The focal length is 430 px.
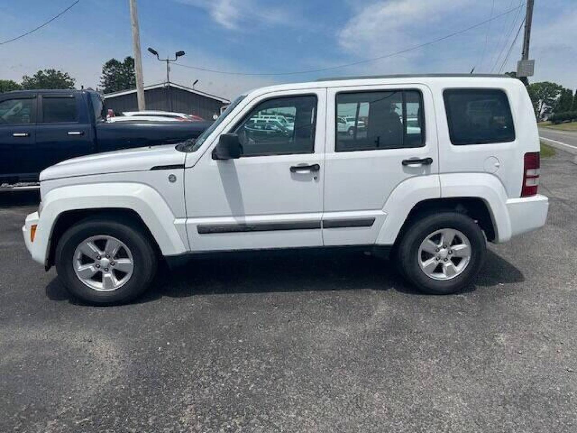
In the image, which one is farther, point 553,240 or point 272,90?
point 553,240

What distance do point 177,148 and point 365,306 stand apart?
92.1 inches

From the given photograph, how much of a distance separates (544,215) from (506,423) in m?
2.38

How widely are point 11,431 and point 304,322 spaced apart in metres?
2.06

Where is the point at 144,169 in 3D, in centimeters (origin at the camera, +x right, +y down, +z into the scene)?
(-126, -41, 372)

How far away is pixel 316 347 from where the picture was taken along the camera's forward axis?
3154 millimetres

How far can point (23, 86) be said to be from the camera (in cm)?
7225

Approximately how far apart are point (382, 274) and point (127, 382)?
109 inches

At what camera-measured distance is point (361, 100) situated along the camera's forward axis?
3.83 m

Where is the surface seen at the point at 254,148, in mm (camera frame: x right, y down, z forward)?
(-304, -603, 3779)

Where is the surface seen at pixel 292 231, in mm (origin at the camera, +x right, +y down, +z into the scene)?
(38, 133, 3869)

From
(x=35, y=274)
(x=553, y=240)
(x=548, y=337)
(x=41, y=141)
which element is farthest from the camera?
(x=41, y=141)

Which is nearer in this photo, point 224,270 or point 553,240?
point 224,270

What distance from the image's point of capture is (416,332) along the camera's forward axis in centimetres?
336

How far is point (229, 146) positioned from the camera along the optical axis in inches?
141

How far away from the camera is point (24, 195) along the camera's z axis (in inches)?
364

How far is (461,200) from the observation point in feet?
13.2

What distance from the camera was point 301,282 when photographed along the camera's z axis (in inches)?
172

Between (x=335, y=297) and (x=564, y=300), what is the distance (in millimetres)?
2080

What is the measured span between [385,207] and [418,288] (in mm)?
875

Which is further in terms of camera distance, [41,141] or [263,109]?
[41,141]

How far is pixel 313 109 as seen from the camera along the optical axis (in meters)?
3.80

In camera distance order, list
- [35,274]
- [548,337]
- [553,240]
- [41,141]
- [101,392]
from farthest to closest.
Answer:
[41,141] > [553,240] > [35,274] > [548,337] > [101,392]
